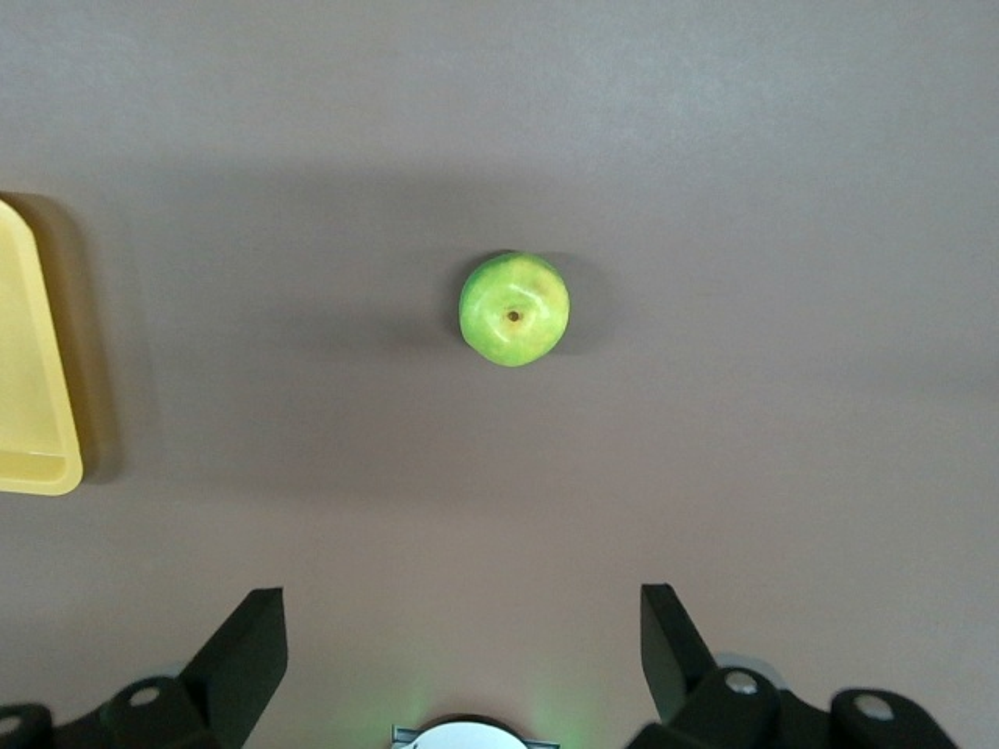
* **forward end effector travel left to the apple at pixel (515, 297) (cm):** 26.0
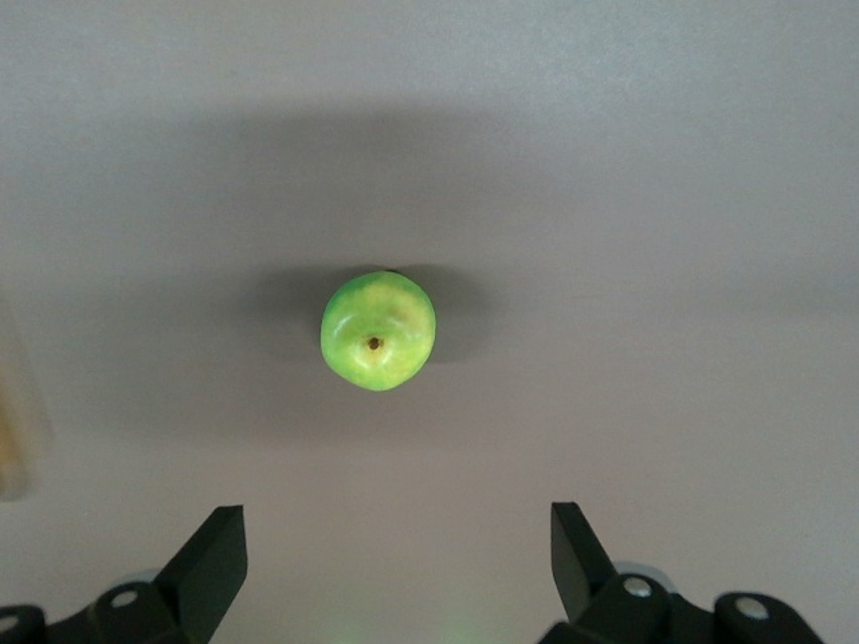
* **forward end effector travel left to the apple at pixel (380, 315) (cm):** 18.0
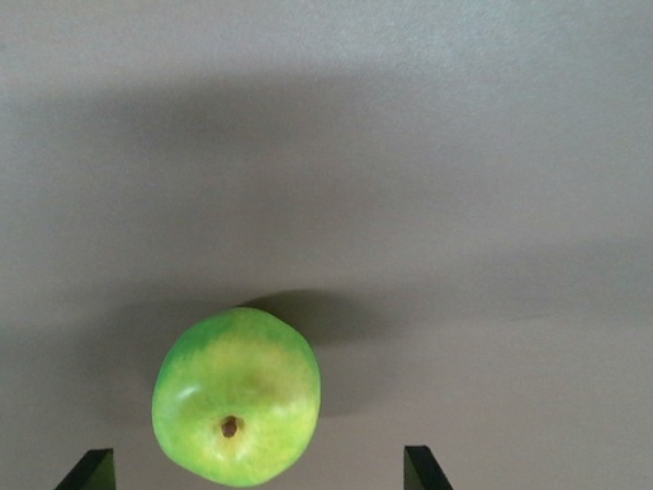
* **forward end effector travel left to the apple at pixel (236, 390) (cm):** 4.8
